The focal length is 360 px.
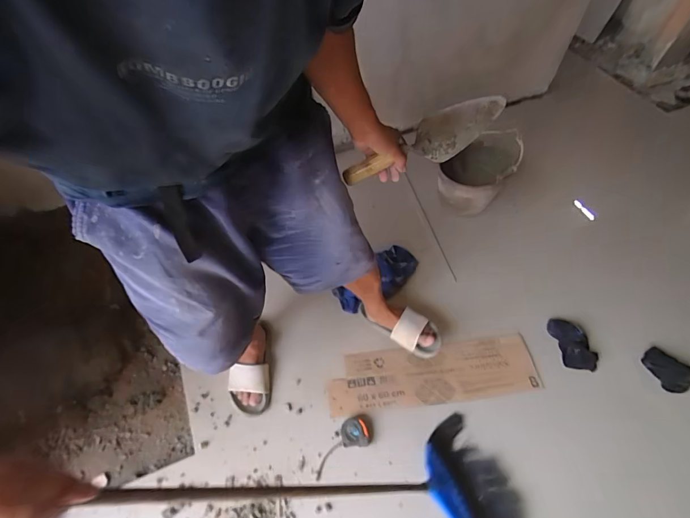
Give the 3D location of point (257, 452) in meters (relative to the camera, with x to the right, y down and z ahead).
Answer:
(-0.228, 0.504, 0.944)

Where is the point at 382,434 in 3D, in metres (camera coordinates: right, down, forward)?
(0.098, 0.465, 0.961)

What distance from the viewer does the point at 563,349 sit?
3.604 ft

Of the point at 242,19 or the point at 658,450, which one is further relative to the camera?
the point at 658,450

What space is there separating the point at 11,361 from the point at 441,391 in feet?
3.794

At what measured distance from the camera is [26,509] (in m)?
0.341

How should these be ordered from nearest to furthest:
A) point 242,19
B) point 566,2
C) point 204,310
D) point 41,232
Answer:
point 242,19 → point 204,310 → point 41,232 → point 566,2

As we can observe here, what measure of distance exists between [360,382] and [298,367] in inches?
7.29

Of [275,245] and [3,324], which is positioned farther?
[3,324]

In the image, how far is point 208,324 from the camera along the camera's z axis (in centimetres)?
64.4

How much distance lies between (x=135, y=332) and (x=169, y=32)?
3.752 ft

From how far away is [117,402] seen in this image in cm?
102.5

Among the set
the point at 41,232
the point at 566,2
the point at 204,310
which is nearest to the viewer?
the point at 204,310

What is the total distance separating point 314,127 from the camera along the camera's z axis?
58.1 cm

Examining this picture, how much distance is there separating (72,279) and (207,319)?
845 mm

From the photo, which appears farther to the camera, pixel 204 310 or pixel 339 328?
pixel 339 328

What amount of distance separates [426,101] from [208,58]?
1363 millimetres

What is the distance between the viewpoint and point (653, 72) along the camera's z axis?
197.1cm

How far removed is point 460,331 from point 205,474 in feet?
2.655

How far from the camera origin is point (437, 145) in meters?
0.681

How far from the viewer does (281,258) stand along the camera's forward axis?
0.706m

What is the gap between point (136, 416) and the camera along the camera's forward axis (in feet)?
3.336

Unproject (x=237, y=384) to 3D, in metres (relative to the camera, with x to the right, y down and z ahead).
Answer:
(-0.301, 0.349, 1.010)
